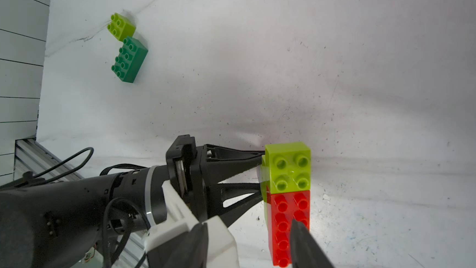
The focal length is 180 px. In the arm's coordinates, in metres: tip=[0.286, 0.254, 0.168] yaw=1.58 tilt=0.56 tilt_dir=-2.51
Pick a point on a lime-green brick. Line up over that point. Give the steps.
Lime-green brick: at (121, 25)
Spot straight below the gripper: (288, 167)
Offset right in the picture ≈ -0.269 m
Offset up in the picture ≈ 0.201 m
Picture right, in the arm's axes = (cos(yaw), sin(yaw)) = (cos(1.58), sin(1.58)) = (-0.009, 1.000)
Picture up, in the arm's axes = (-sin(yaw), cos(yaw)) = (-1.000, -0.009)
Move = offset right × picture right + offset up × picture up = -0.269 × (-0.009, 1.000) + 0.201 × (-1.000, -0.009) = (-0.199, -0.271) m
Goal = tip + move = (0.286, 0.254) + (-0.199, -0.271) = (0.087, -0.017) m
Length of the move = √((-0.199)² + (-0.271)²) = 0.336 m
Lined up already (within 0.02 m)? 0.336 ≥ 0.02, so no
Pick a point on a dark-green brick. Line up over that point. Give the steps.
Dark-green brick: at (129, 58)
Spot straight below the gripper: (288, 167)
Offset right in the picture ≈ -0.253 m
Offset up in the picture ≈ 0.150 m
Picture right, in the arm's axes = (cos(yaw), sin(yaw)) = (cos(1.58), sin(1.58)) = (-0.009, 1.000)
Picture up, in the arm's axes = (-sin(yaw), cos(yaw)) = (-1.000, -0.009)
Move = offset right × picture right + offset up × picture up = -0.253 × (-0.009, 1.000) + 0.150 × (-1.000, -0.009) = (-0.148, -0.254) m
Goal = tip + move = (0.286, 0.254) + (-0.148, -0.254) = (0.138, 0.000) m
Length of the move = √((-0.148)² + (-0.254)²) = 0.294 m
Lined up already (within 0.02 m)? 0.294 ≥ 0.02, so no
